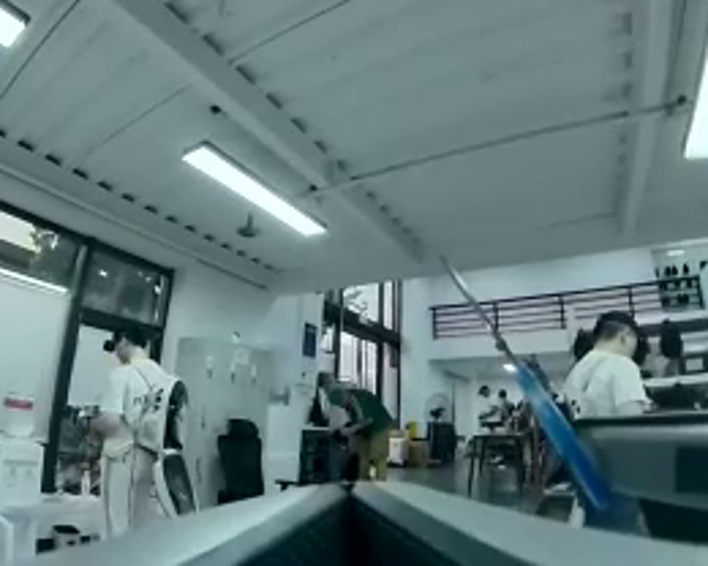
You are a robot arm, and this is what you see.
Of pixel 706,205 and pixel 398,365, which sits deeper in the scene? pixel 398,365
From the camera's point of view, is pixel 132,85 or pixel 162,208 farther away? pixel 162,208
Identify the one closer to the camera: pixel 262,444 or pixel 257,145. pixel 257,145
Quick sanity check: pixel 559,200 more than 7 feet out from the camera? yes
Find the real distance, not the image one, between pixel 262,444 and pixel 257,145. approx. 8.9 feet
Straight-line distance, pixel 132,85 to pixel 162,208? approx. 5.2 feet
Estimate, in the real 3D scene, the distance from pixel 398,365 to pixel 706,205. approx. 14.0 feet
